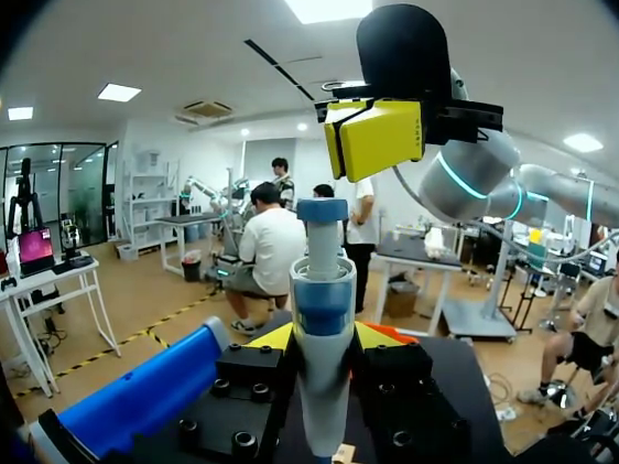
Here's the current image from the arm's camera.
Q1. Give me the depth of the point at (195, 68). [centimetres] Round it. Don't use digits.
A1. two hundred one centimetres

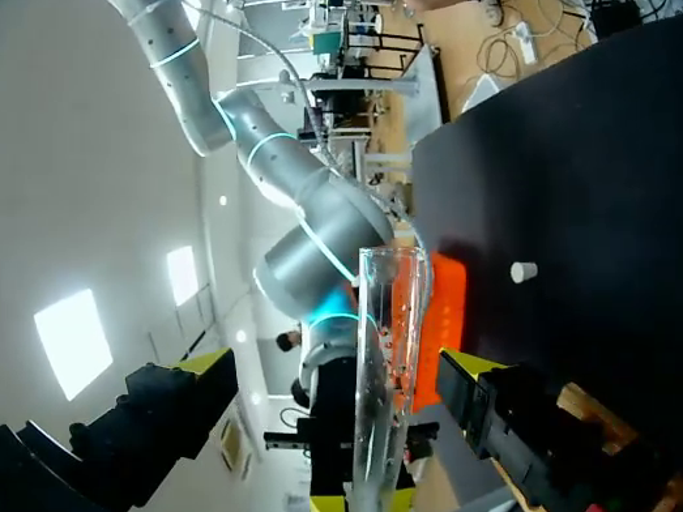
Q2. Give me the depth of the point at (109, 357). [centimetres] Round it. Don't use digits.
A2. one hundred thirty-seven centimetres

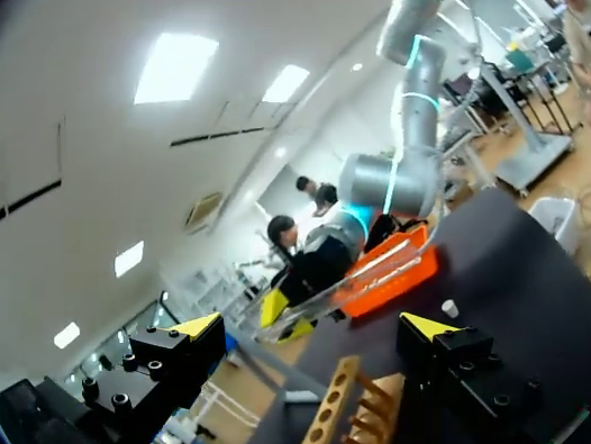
Q3. Give me the depth of the point at (448, 208). [centimetres] Round it. Don't use digits.
A3. one hundred ninety-four centimetres

